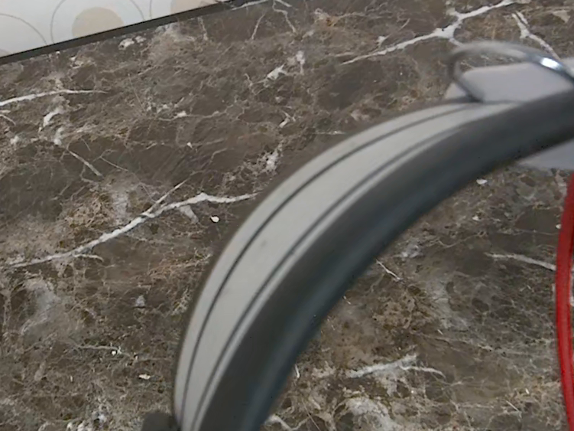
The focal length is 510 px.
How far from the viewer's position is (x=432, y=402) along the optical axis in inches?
14.17

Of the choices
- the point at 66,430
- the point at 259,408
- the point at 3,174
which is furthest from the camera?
the point at 3,174

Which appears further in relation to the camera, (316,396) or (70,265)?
(70,265)

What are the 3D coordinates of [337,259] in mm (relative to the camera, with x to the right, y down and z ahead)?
(6, 5, 72)

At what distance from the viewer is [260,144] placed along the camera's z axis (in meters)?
0.44

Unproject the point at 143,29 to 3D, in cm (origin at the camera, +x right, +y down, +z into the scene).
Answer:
(-15.0, -18.0, 50.0)

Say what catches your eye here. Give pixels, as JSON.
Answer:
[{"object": "white headset", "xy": [228, 295]}]

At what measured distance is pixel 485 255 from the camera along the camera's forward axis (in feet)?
1.32

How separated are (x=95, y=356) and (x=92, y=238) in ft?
0.28

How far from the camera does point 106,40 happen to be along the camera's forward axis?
50.5 cm

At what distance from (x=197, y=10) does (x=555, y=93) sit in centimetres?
48.0

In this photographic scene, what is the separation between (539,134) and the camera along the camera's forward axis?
8.2cm

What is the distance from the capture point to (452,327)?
0.38m

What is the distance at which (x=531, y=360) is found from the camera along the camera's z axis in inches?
14.71

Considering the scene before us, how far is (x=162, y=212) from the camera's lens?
410 millimetres

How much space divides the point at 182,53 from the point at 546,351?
36.3 cm

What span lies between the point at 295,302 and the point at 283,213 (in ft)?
0.06

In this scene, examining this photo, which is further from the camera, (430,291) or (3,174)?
(3,174)
